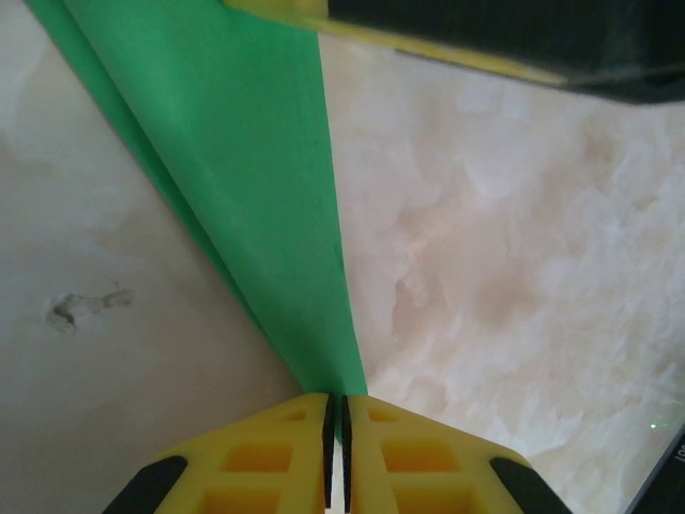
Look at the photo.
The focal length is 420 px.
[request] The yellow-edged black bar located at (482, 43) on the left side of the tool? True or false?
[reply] false
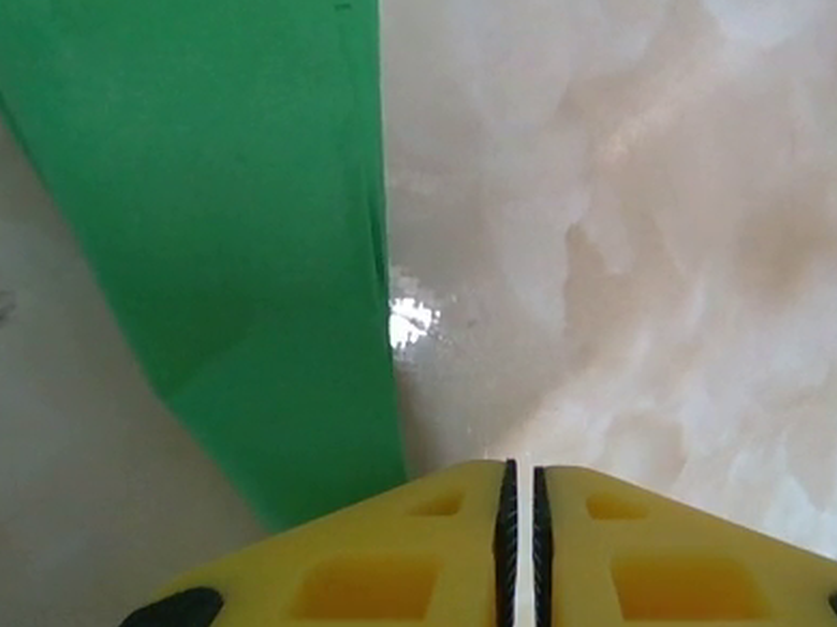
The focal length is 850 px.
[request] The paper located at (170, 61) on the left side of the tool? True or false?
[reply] true
